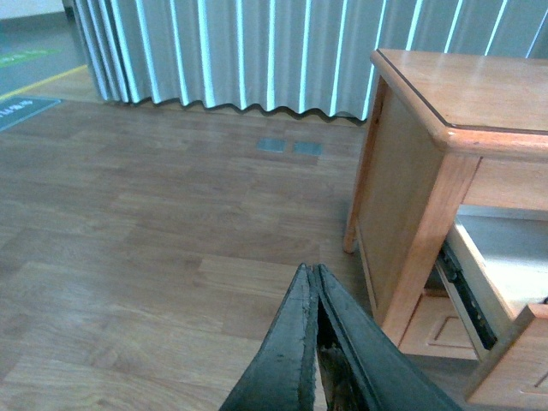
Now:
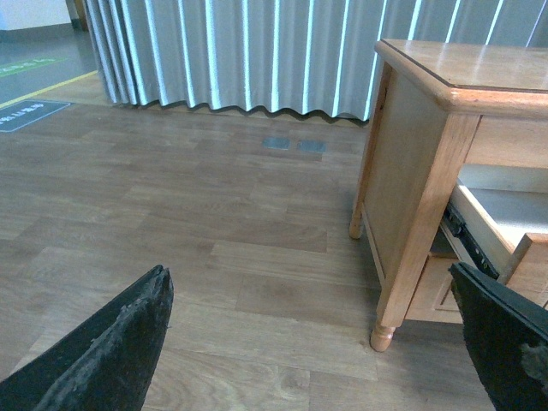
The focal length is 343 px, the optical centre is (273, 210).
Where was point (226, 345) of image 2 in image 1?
[210, 374]
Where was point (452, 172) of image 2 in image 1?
[448, 213]
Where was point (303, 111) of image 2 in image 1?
[300, 110]
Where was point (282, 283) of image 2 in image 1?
[272, 303]
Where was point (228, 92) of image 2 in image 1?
[222, 89]
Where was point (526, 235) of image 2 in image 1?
[528, 307]
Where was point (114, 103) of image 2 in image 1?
[105, 100]
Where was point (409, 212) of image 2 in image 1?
[402, 250]
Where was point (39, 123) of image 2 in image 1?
[27, 122]
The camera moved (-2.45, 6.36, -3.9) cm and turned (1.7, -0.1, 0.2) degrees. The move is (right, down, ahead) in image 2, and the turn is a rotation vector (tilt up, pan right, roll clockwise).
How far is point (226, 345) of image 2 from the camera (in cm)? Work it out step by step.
Match in image 1: (210, 374)
Lens distortion: small
Without the rotation = (210, 374) rotated by (-1.7, 0.1, -0.2) degrees = (210, 387)
Disparity in y = 387 - 345 = 42 px
Pixels from centre = 387 - 210 = 177 px
Depth = (focal length * move down - pixels from centre * move ahead) / disparity = (343 * 6.36 - 177 * (-3.9)) / 42 = (2181.48 - (-690.3)) / 42 = 2871.78 / 42 = 68.4 cm
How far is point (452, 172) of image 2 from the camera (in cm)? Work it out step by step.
Match in image 1: (448, 213)
Lens distortion: small
Without the rotation = (448, 213) rotated by (-1.7, 0.1, -0.2) degrees = (449, 223)
Disparity in y = 223 - 172 = 51 px
Pixels from centre = 223 - 210 = 13 px
Depth = (focal length * move down - pixels from centre * move ahead) / disparity = (343 * 6.36 - 13 * (-3.9)) / 51 = (2181.48 - (-50.7)) / 51 = 2232.18 / 51 = 43.8 cm
